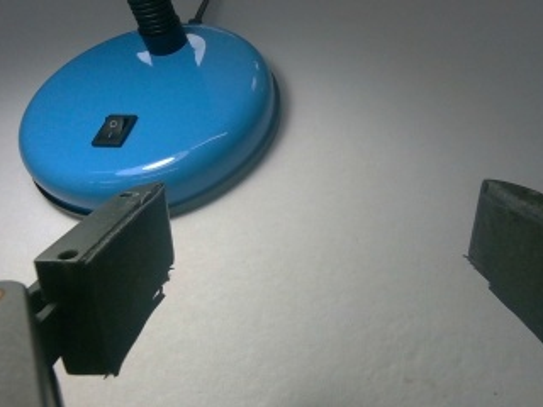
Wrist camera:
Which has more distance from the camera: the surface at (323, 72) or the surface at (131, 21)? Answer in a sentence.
Of the pair the surface at (131, 21) and the surface at (323, 72), the one farther out is the surface at (131, 21).
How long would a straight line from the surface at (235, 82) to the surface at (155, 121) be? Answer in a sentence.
From the surface at (235, 82) to the surface at (155, 121) it is 46 mm.
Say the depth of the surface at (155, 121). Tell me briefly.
The surface at (155, 121) is at a depth of 183 mm.
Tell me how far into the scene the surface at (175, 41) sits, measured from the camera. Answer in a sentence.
Relative to the camera, the surface at (175, 41) sits at a depth of 213 mm.
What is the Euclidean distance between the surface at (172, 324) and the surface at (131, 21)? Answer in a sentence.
The estimated distance from the surface at (131, 21) to the surface at (172, 324) is 258 mm.
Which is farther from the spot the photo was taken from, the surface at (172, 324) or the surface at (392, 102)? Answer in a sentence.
From the camera's viewpoint, the farther of the surface at (172, 324) and the surface at (392, 102) is the surface at (392, 102).
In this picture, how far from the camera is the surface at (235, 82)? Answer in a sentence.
The camera is separated from the surface at (235, 82) by 195 mm.
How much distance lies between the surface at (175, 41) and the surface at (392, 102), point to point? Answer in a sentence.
Going straight from the surface at (175, 41) to the surface at (392, 102) covers 128 mm.
